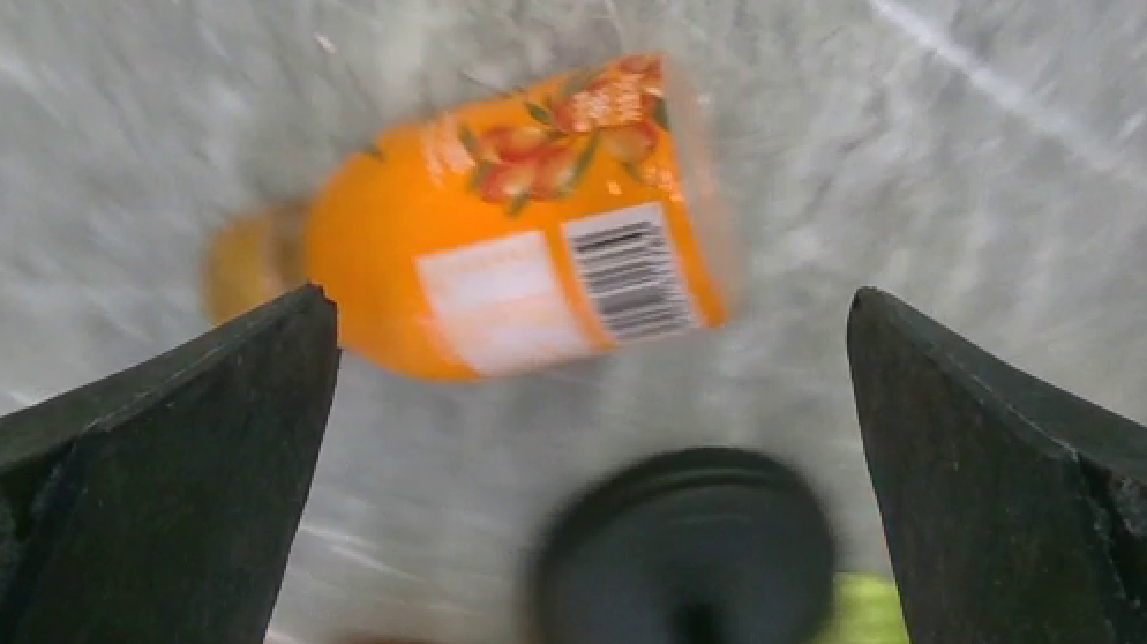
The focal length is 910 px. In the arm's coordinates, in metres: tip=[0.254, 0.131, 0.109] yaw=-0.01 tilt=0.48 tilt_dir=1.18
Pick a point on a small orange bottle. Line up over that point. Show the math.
Small orange bottle: at (536, 227)
Going straight down, the gripper lands at: (567, 231)
Error right in the image ≈ -0.005 m
Error up in the image ≈ 0.000 m
Image right, in the arm's axes = (cos(yaw), sin(yaw)) = (cos(-0.01), sin(-0.01)) = (1.000, -0.010)
Image up, in the arm's axes = (-sin(yaw), cos(yaw)) = (0.010, 1.000)
Move = error right × image right + error up × image up = -0.005 × (1.000, -0.010) + 0.000 × (0.010, 1.000) = (-0.005, 0.000) m
New position = tip + move = (0.254, 0.131) + (-0.005, 0.000) = (0.249, 0.131) m
Length of the move = √((-0.005)² + 0.000²) = 0.005 m
Lined up before the move (within 0.02 m)? 0.005 < 0.02, so yes
